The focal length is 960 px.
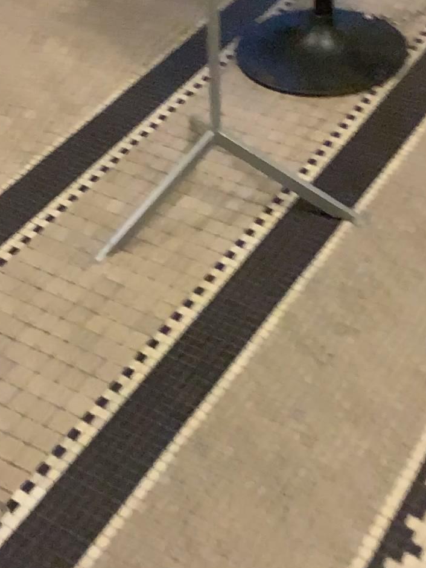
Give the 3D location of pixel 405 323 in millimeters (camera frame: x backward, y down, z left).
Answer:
(-1747, 72, -347)

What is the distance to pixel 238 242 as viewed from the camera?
6.32 ft

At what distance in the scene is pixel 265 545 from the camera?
4.64ft

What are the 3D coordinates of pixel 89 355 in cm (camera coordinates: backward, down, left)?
(-171, 13, 22)

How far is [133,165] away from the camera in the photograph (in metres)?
2.14

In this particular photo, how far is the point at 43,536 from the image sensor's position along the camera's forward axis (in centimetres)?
143

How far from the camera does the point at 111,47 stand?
8.37 ft

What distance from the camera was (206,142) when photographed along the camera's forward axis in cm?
216

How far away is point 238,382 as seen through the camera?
65.0 inches

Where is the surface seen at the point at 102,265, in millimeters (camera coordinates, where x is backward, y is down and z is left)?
(-1893, -38, 220)

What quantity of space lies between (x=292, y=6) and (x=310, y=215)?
0.93 m

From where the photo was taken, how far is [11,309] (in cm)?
181

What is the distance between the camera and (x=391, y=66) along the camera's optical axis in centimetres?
241
